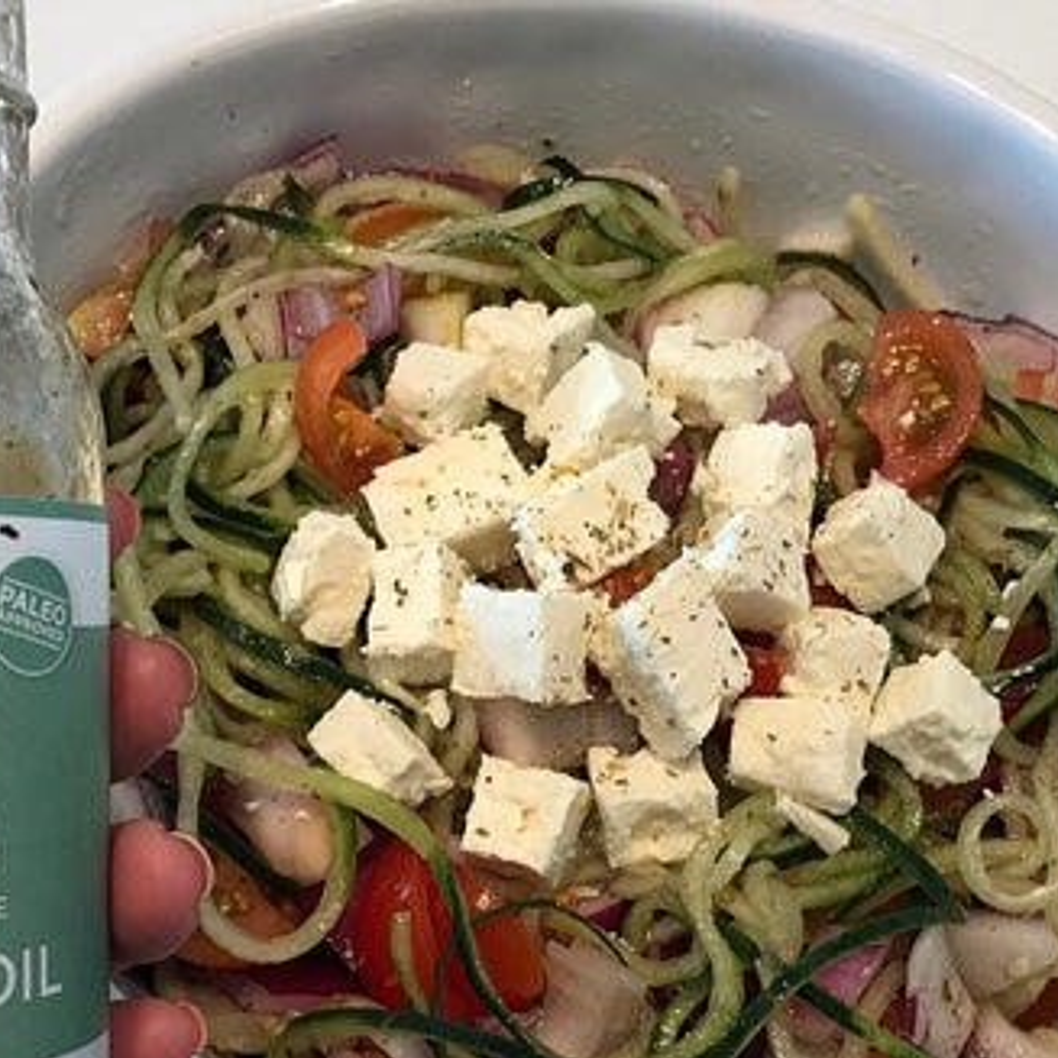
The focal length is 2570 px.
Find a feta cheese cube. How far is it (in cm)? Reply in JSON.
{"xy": [671, 658], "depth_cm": 36.6}
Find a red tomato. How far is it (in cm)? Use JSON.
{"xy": [431, 936], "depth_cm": 37.8}
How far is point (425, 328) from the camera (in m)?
0.412
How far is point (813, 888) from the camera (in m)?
0.390
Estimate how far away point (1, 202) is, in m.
0.305
